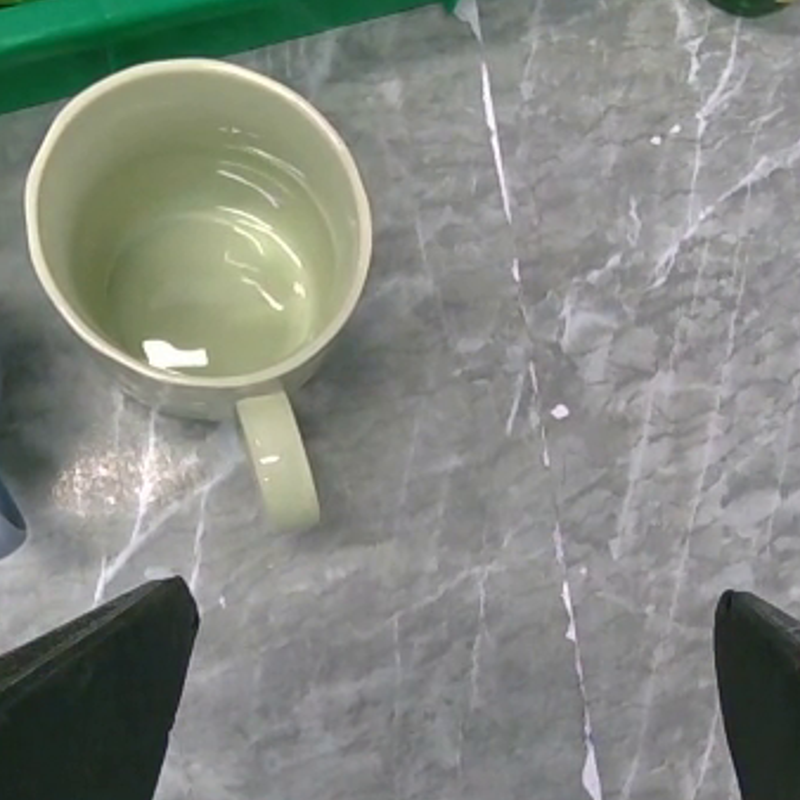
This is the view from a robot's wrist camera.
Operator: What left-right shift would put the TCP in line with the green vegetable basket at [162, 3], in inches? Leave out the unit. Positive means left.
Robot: +3.6
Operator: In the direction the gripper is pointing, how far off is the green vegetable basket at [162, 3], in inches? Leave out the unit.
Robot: 7.7
